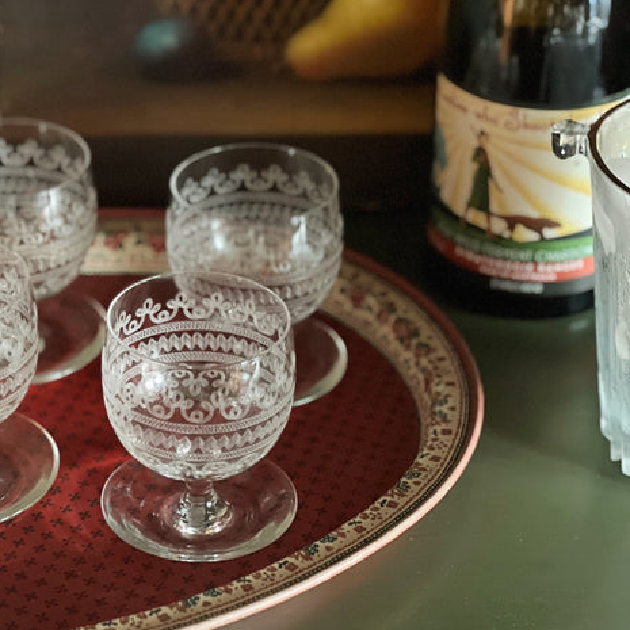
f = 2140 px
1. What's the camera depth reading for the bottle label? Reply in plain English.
The estimated depth of the bottle label from the camera is 65.3 cm.
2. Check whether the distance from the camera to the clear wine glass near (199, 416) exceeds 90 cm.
No
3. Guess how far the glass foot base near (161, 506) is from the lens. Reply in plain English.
In this image, the depth of the glass foot base near (161, 506) is roughly 59.9 cm.
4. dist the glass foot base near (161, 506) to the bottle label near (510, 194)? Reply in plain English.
The distance separating the glass foot base near (161, 506) and the bottle label near (510, 194) is roughly 14.6 cm.
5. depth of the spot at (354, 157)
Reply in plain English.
From the lens, the spot at (354, 157) is about 72.9 cm away.
